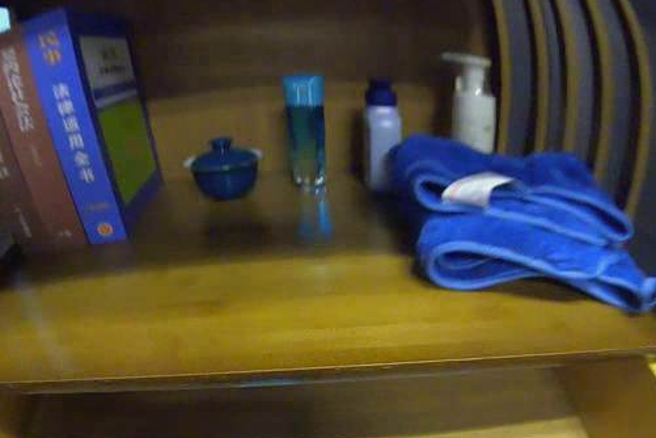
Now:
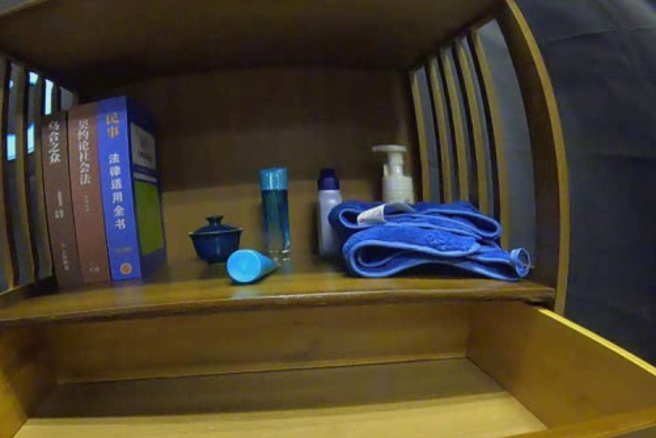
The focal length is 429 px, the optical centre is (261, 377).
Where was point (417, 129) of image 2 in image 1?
[498, 36]
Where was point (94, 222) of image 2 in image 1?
[51, 178]
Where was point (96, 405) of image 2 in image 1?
[96, 430]
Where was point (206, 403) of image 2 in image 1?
[226, 432]
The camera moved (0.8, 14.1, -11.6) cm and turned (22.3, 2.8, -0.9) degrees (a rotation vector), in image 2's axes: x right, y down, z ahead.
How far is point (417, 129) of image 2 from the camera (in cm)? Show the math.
In image 1: (498, 36)
Lens distortion: too large to triangulate
Depth ~ 53.3 cm
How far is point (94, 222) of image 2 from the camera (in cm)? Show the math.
In image 1: (51, 178)
Lens distortion: too large to triangulate
Depth ~ 46.0 cm
